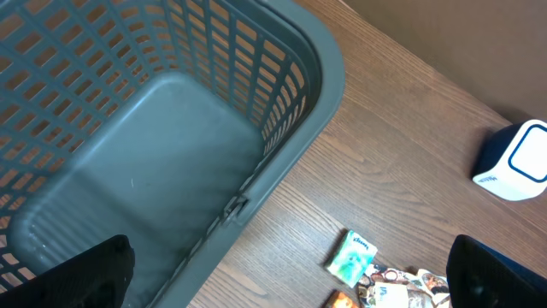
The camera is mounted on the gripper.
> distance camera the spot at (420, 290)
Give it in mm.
445 millimetres
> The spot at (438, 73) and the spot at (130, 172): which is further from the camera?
the spot at (438, 73)
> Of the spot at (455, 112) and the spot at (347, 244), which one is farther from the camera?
the spot at (455, 112)
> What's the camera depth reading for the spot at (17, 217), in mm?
392 millimetres
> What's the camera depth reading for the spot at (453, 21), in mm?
480 millimetres
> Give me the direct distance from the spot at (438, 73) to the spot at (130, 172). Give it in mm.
613 millimetres
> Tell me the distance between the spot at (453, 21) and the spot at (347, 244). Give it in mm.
426 millimetres
